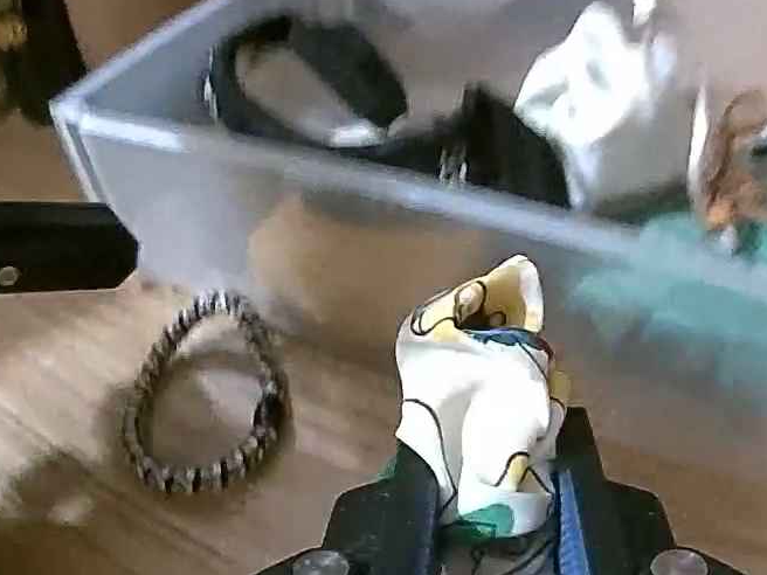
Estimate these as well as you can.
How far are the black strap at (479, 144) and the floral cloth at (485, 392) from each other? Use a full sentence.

The straight-line distance between the black strap at (479, 144) and the floral cloth at (485, 392) is 94 mm.

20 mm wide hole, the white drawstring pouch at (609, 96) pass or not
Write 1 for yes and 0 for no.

0

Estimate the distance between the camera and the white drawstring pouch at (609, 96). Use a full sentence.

The camera sees the white drawstring pouch at (609, 96) at a depth of 183 mm.

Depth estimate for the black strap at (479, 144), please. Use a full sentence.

The black strap at (479, 144) is at a depth of 184 mm.

